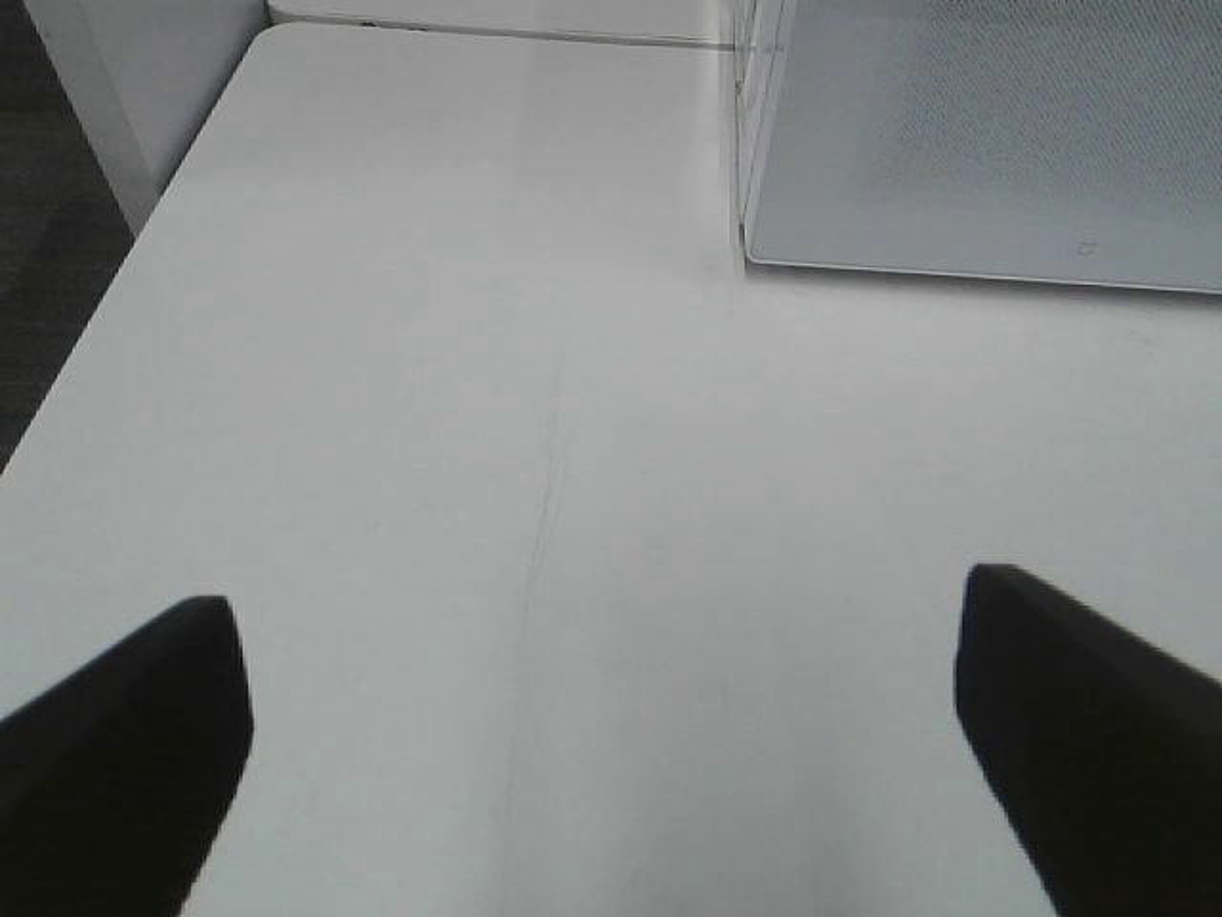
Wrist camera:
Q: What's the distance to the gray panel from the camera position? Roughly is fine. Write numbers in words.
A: Forty-six centimetres.
